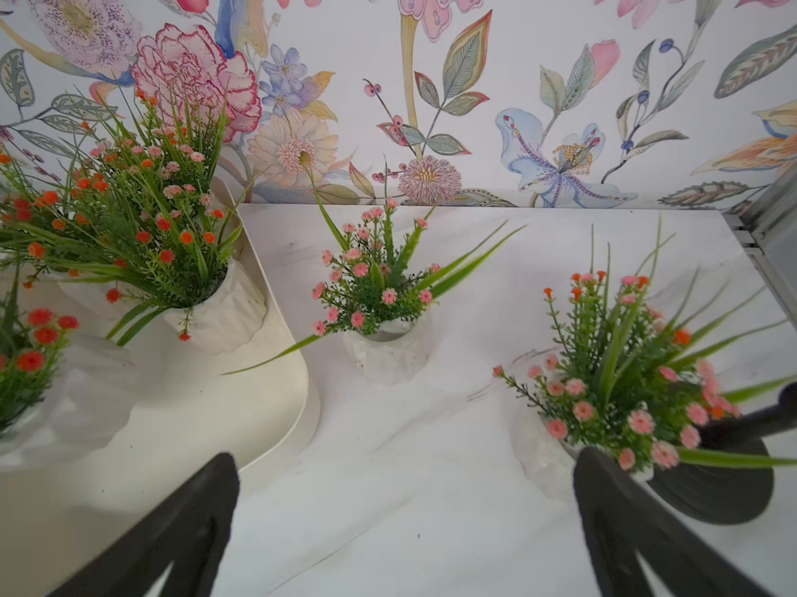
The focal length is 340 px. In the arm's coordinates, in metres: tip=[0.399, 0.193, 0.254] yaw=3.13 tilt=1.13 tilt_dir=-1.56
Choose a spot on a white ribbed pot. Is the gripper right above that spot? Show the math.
White ribbed pot: pixel (227, 319)
Where the gripper would land: (415, 538)
Gap right in the image ~ -0.187 m
Gap up in the image ~ 0.166 m
Image right, in the arm's axes = (cos(yaw), sin(yaw)) = (cos(3.13), sin(3.13)) = (-1.000, 0.012)
Image up, in the arm's axes = (-sin(yaw), cos(yaw)) = (-0.012, -1.000)
Move = gap right * image right + gap up * image up = -0.187 * (-1.000, 0.012) + 0.166 * (-0.012, -1.000) = (0.185, -0.168) m
Goal = tip + move = (0.399, 0.193) + (0.185, -0.168) = (0.584, 0.025) m
Distance to move = sqrt(0.185**2 + (-0.168)**2) = 0.250 m
Lined up (within 0.02 m)? 0.250 >= 0.02, so no
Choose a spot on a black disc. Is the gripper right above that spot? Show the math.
Black disc: pixel (719, 495)
Where the gripper would land: (415, 538)
Gap right in the image ~ 0.252 m
Gap up in the image ~ 0.026 m
Image right, in the arm's axes = (cos(yaw), sin(yaw)) = (cos(3.13), sin(3.13)) = (-1.000, 0.012)
Image up, in the arm's axes = (-sin(yaw), cos(yaw)) = (-0.012, -1.000)
Move = gap right * image right + gap up * image up = 0.252 * (-1.000, 0.012) + 0.026 * (-0.012, -1.000) = (-0.252, -0.023) m
Goal = tip + move = (0.399, 0.193) + (-0.252, -0.023) = (0.147, 0.170) m
Distance to move = sqrt((-0.252)**2 + (-0.023)**2) = 0.253 m
Lined up (within 0.02 m)? 0.253 >= 0.02, so no
